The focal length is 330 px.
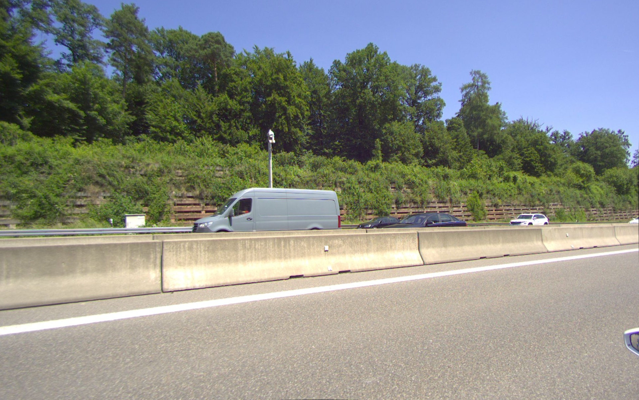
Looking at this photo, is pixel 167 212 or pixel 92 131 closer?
pixel 167 212

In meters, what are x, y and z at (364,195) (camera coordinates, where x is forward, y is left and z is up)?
(36.00, -4.67, 0.71)

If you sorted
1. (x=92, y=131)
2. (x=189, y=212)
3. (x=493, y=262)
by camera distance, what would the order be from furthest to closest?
(x=92, y=131)
(x=189, y=212)
(x=493, y=262)

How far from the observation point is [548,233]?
39.2 ft

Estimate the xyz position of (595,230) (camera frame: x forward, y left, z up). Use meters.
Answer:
(13.76, -11.50, -1.14)

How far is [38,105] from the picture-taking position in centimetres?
4091

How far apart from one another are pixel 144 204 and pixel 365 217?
21.5 metres

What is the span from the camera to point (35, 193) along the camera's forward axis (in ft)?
73.1

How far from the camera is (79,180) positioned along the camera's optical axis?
77.8ft

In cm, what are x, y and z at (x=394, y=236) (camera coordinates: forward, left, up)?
(815, -181, -81)

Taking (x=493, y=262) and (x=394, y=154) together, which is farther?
(x=394, y=154)

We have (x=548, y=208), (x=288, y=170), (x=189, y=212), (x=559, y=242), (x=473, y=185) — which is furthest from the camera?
(x=548, y=208)

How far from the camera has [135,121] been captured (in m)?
57.0

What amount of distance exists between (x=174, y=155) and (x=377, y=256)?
81.9 ft

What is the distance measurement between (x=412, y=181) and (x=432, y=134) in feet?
109

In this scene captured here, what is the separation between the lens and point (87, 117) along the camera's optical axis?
4226cm

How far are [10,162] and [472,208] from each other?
158 feet

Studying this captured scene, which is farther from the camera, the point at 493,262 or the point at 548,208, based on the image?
the point at 548,208

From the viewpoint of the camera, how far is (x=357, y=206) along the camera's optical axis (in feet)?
55.8

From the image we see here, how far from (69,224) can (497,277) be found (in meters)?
23.3

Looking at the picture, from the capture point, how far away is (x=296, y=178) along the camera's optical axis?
108 ft

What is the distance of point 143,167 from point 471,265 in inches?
1020

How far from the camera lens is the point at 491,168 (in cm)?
5113
